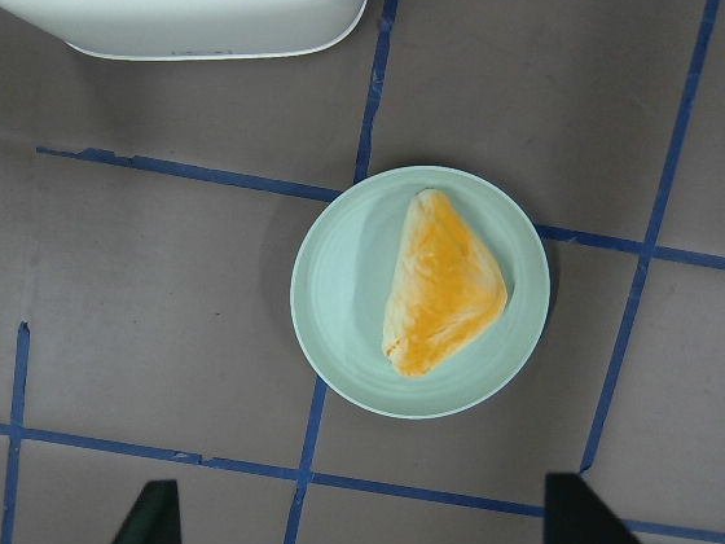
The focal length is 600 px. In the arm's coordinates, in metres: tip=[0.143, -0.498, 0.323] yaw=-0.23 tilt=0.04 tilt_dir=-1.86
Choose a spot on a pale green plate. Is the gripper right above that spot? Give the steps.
Pale green plate: pixel (343, 271)
Spot straight below the gripper: (330, 293)
Gap right in the image ≈ 0.010 m
Gap up in the image ≈ 0.017 m
Image right, in the arm's axes = (cos(yaw), sin(yaw)) = (cos(-0.23), sin(-0.23)) = (0.974, -0.228)
Image up, in the arm's axes = (-sin(yaw), cos(yaw)) = (0.228, 0.974)
Move = gap right × image right + gap up × image up = 0.010 × (0.974, -0.228) + 0.017 × (0.228, 0.974) = (0.014, 0.014) m
Goal = tip + move = (0.143, -0.498) + (0.014, 0.014) = (0.157, -0.484) m
Distance to move = √(0.014² + 0.014²) = 0.01980 m
Lined up (within 0.02 m)? 0.01980 < 0.02, so yes
